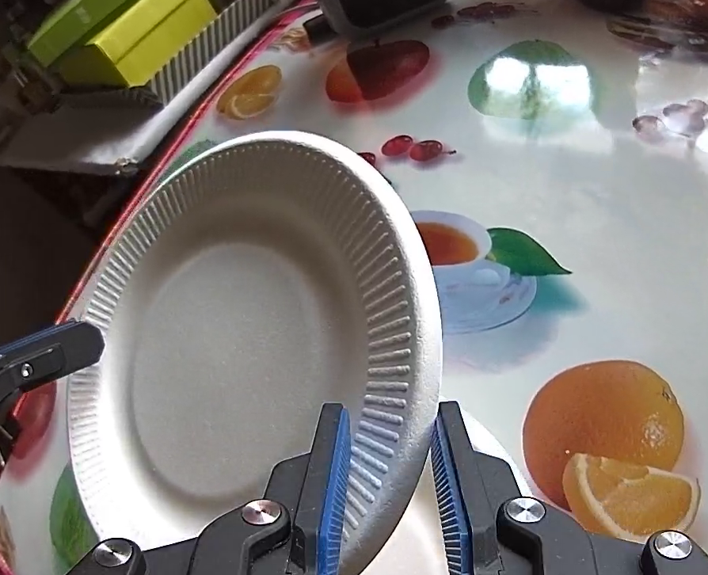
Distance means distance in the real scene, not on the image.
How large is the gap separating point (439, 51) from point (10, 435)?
1.473 feet

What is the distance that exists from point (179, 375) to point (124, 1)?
0.480m

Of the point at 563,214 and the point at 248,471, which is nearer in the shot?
the point at 248,471

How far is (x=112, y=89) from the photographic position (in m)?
0.504

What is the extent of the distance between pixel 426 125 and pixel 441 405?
0.720ft

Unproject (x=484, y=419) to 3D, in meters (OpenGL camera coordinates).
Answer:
(0.052, -0.054, -0.189)

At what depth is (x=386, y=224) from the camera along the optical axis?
13.7cm

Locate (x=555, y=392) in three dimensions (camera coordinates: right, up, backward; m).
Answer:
(0.081, -0.042, -0.182)

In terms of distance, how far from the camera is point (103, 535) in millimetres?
156

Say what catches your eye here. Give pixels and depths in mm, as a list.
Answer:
- white paper plate [243, 340]: 165 mm

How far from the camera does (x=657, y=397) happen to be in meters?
0.163

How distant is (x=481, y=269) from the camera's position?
22.5 centimetres

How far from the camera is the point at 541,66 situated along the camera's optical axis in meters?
0.285

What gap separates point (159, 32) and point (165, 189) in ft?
1.296

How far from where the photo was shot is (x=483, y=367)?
20.0 cm

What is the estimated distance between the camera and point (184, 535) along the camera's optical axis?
148mm

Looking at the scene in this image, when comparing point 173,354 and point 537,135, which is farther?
point 537,135

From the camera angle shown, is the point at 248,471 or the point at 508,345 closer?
the point at 248,471
